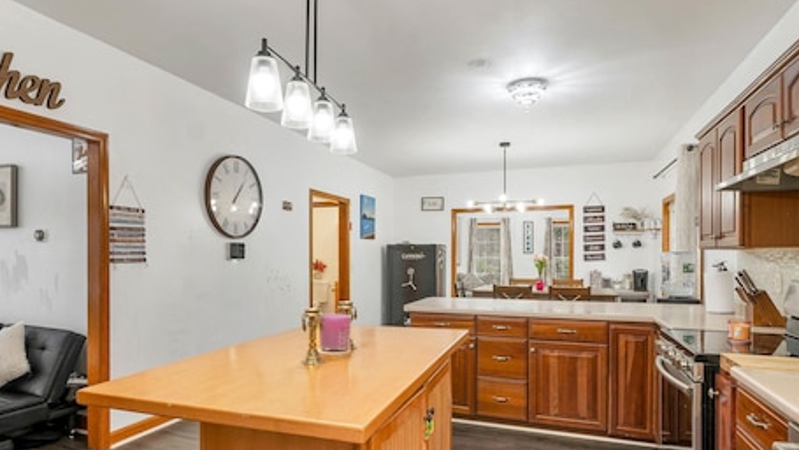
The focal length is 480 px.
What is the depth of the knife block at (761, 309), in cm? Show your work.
Edges: (737, 292), (785, 326)
True span ~ 32.8 cm
Span in pixels = sqrt((785 - 737)**2 + (326 - 292)**2) = 59 px
Depth = focal length * true span / span in pixels = 480 * 32.8 / 59 = 266.8 cm
